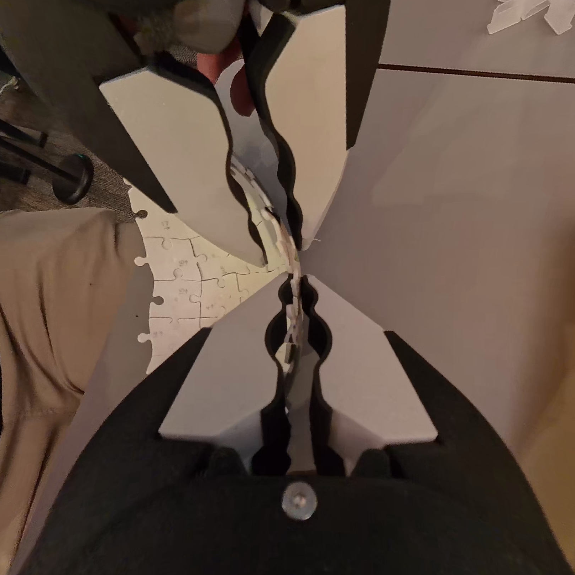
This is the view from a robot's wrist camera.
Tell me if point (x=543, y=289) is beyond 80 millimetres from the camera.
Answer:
Yes
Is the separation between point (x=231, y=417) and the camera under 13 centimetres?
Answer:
Yes
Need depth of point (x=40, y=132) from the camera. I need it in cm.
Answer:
Roughly 160.1 centimetres.
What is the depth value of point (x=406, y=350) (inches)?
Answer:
Estimated at 3.3 inches.
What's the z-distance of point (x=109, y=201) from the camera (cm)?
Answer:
Roughly 132.8 centimetres from the viewpoint.
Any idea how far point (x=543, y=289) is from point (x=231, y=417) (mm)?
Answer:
~157 millimetres
